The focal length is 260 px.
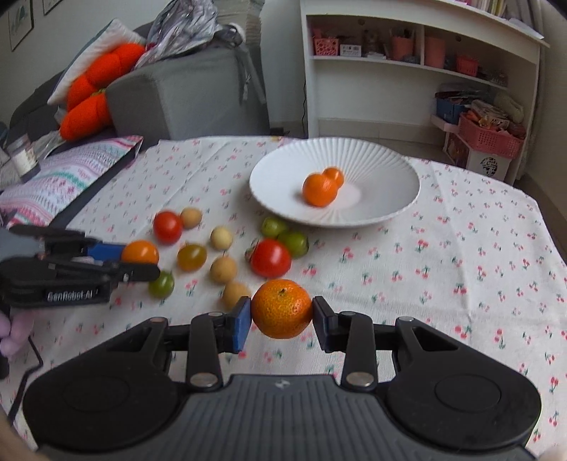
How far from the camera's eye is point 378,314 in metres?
0.21

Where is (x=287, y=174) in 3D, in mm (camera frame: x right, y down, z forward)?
(5, -77, 357)

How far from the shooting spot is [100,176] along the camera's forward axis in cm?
44.1

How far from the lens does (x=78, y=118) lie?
1.793ft

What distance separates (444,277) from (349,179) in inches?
7.46

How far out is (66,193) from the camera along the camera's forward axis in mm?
369

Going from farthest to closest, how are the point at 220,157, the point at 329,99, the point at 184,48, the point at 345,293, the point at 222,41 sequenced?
the point at 329,99 → the point at 222,41 → the point at 184,48 → the point at 220,157 → the point at 345,293

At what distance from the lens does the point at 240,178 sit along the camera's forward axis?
400mm

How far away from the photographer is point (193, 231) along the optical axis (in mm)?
314

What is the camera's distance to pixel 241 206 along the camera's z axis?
0.34 metres

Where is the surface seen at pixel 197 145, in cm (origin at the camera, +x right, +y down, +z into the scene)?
(-17.9, -18.0, 51.6)

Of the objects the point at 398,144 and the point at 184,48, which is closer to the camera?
the point at 184,48

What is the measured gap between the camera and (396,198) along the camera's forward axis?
0.933ft

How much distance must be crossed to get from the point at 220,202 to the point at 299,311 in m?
0.26

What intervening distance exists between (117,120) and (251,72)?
499 mm

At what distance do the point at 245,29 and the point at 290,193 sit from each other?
0.92 m

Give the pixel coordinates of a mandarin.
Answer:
(282, 308)

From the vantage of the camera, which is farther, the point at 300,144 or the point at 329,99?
the point at 329,99
